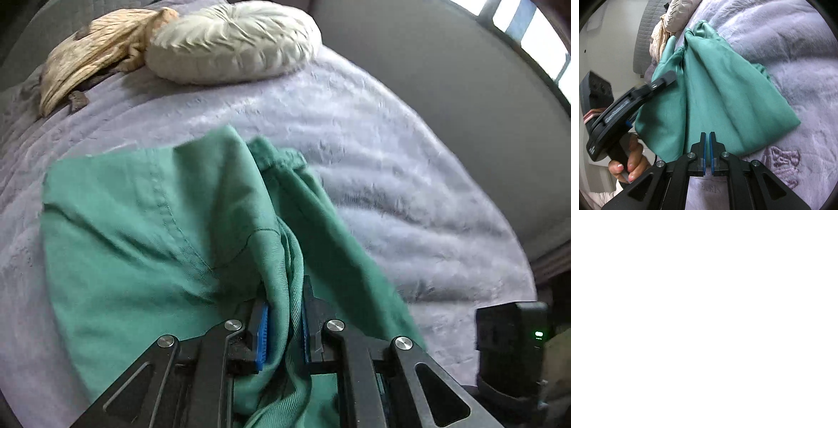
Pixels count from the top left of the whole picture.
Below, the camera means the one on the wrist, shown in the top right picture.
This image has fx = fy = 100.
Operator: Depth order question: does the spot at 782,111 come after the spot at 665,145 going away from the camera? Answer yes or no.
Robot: no
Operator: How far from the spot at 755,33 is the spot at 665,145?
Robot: roughly 18.6 cm
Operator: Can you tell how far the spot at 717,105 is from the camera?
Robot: roughly 12.6 cm
